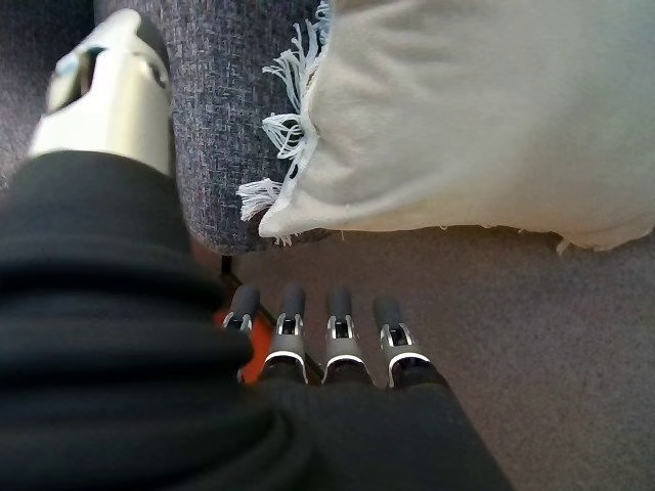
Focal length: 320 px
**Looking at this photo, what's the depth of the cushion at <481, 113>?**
It's about 0.173 m away.

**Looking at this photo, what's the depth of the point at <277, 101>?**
It's about 0.237 m away.

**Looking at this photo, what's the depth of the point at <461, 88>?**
It's about 0.168 m away.

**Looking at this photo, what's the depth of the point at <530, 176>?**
It's about 0.215 m away.

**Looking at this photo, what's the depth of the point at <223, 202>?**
It's about 0.252 m away.

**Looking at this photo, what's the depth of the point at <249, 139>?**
It's about 0.240 m away.

